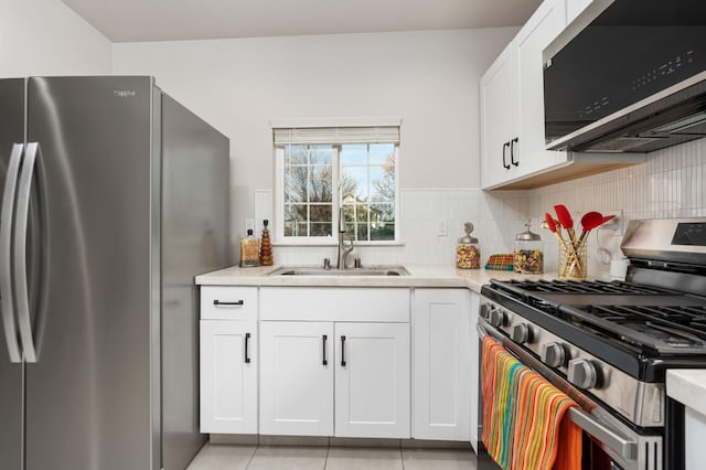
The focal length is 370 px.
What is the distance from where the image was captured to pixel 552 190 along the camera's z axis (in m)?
2.23

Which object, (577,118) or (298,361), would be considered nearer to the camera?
(577,118)

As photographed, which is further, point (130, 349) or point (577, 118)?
point (130, 349)

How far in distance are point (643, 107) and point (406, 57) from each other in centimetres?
183

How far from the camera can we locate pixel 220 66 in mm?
2656

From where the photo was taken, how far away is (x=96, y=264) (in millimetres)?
1563

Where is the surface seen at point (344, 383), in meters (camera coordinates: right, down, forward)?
(-0.04, 0.76, 1.90)

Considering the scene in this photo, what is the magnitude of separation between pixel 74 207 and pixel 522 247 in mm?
2279

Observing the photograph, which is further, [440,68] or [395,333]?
[440,68]

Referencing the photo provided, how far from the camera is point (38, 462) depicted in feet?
5.15

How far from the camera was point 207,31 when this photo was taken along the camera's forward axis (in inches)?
100

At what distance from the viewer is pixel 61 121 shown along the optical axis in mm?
1548

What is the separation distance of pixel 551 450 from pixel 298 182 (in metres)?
2.23

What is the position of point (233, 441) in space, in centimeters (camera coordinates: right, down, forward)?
(-66, 114, 204)

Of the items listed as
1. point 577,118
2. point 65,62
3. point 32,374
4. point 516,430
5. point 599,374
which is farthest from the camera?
point 65,62

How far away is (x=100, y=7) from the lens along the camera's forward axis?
2.29m

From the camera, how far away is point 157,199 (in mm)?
1609

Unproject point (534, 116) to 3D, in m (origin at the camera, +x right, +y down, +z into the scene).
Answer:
(0.85, -0.55, 1.72)

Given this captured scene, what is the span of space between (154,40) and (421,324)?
8.83ft

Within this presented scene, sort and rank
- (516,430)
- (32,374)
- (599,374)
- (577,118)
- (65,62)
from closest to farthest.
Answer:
(599,374) → (516,430) → (577,118) → (32,374) → (65,62)

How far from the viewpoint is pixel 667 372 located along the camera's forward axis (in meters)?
0.63

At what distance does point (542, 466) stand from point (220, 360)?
1.56 metres

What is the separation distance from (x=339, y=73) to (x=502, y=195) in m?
1.42
